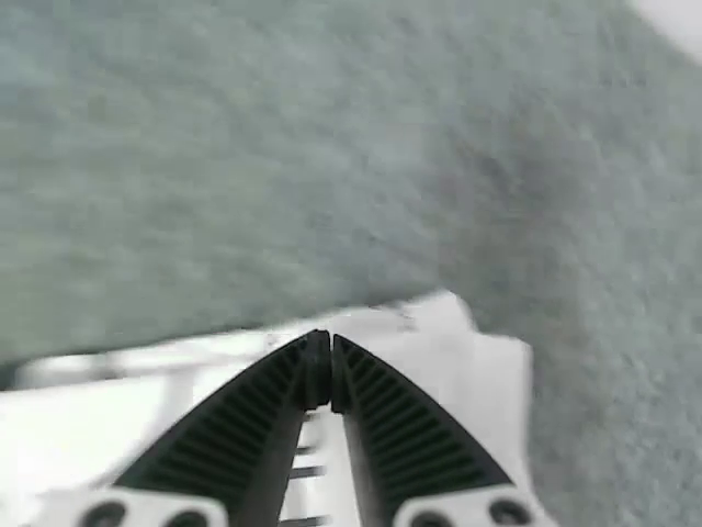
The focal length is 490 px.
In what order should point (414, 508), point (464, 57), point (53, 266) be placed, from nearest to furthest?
point (414, 508), point (53, 266), point (464, 57)

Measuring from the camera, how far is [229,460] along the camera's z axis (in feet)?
0.283

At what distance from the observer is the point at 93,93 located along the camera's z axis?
0.141 meters

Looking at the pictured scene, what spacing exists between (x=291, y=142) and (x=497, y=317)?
0.094 metres

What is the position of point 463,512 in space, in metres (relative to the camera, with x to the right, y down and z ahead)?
(0.015, 0.036, 0.073)

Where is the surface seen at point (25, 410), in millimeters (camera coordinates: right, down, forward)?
(-91, 40, 134)

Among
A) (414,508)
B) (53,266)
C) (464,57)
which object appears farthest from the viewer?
(464,57)

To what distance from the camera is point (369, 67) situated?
0.539ft

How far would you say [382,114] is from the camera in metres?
0.165

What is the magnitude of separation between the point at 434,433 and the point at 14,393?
11.5 cm

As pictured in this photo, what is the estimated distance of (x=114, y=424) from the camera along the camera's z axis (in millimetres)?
139

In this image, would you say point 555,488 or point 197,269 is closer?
point 197,269

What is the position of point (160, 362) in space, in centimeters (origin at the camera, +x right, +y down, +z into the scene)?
(-5.9, 2.9, 14.5)

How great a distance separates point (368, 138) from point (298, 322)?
6.4 cm

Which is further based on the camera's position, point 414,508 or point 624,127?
point 624,127

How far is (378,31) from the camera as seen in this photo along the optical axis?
16.5 centimetres

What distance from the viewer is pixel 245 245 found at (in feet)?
0.500

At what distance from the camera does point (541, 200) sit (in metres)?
0.183

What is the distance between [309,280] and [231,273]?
0.079 feet

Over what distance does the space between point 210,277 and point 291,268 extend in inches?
0.97

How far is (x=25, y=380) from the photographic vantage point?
13.6cm

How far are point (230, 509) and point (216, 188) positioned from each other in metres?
0.098

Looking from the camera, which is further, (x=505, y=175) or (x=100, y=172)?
(x=505, y=175)
